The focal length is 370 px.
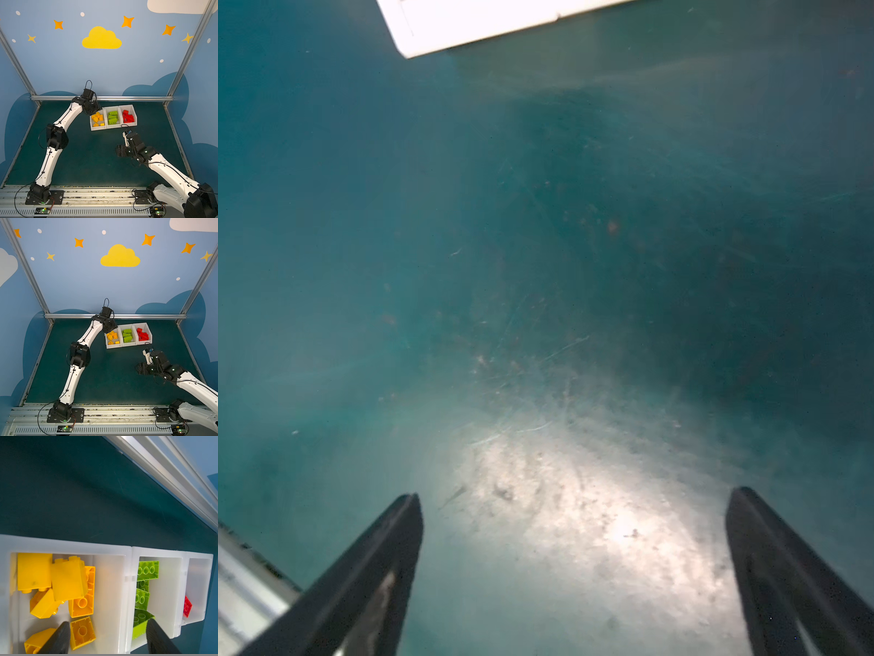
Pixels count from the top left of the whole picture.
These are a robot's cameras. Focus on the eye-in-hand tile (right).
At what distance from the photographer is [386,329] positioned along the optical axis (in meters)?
0.277

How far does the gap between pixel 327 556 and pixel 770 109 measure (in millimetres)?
395

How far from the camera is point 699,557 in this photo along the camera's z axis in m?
0.184

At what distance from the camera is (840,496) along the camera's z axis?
164 millimetres

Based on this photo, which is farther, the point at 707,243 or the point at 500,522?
the point at 500,522

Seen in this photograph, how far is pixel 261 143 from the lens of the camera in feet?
1.184

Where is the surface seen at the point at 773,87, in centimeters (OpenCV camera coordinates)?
(12.2, -12.0, 18.8)

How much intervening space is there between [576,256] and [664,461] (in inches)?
4.68

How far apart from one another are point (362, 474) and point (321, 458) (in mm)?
43

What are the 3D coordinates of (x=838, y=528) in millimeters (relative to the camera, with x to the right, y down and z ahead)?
(132, 83, 163)

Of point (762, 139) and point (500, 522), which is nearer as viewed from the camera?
point (762, 139)

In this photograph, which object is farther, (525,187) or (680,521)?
(525,187)

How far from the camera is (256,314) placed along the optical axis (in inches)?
13.28

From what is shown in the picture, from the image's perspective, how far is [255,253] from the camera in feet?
1.138

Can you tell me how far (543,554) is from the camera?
21.5 centimetres

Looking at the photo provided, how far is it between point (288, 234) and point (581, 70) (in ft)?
0.922

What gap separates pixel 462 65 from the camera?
0.894 ft
